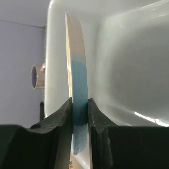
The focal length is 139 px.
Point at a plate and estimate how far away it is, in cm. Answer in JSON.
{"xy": [77, 84], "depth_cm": 12.7}
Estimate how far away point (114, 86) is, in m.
0.319
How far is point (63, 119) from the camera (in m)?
0.088
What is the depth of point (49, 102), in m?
0.348
